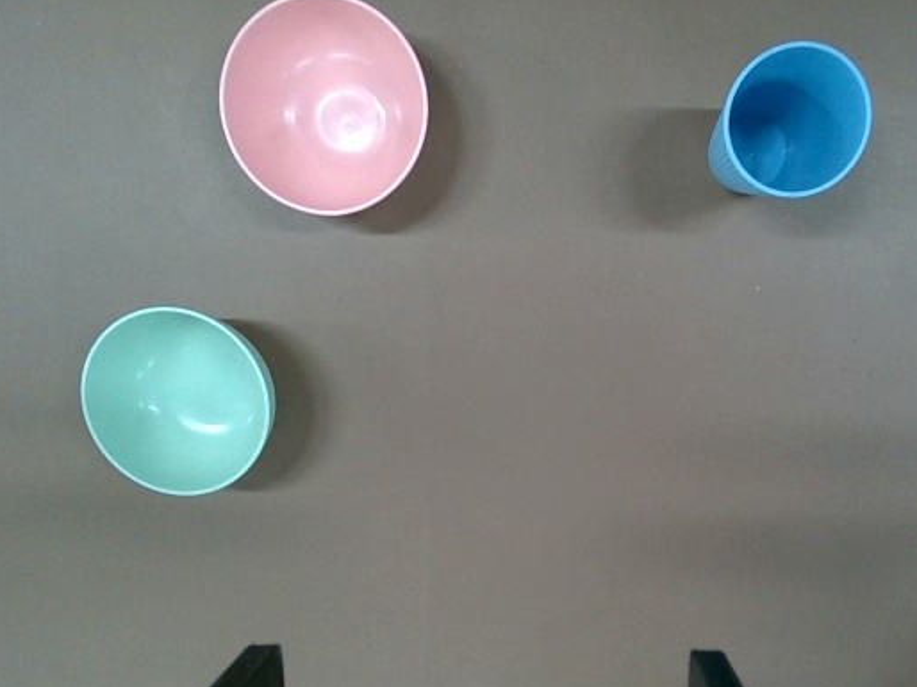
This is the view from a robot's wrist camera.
Gripper-to-bowl at pixel (x=325, y=107) alignment offset, please. [cm] Reply in plain English.
To center the bowl at pixel (x=325, y=107) on the tool axis, the gripper moves 13.5 cm to the left and 23.5 cm up.
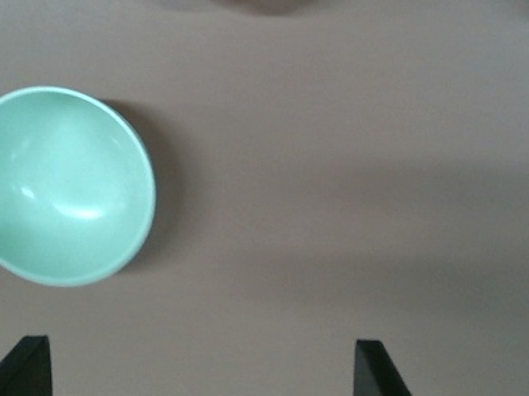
Gripper-to-bowl at pixel (x=54, y=175) alignment offset, please. [cm] Reply in plain English.
To center the bowl at pixel (x=54, y=175) on the tool axis, the gripper moves 12.9 cm to the left and 2.2 cm up.
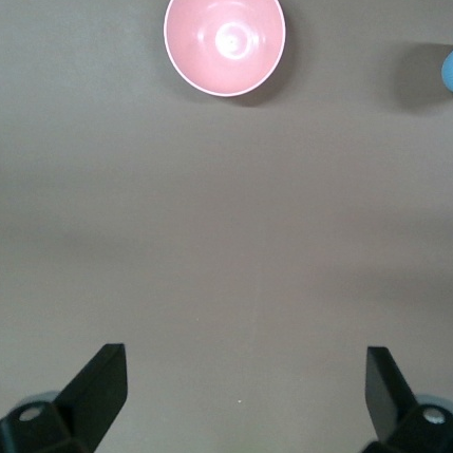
Gripper-to-bowl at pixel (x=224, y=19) alignment offset, please. [cm] Reply in plain English.
To center the bowl on the tool axis, the gripper moves 4.9 cm to the left and 24.3 cm up.
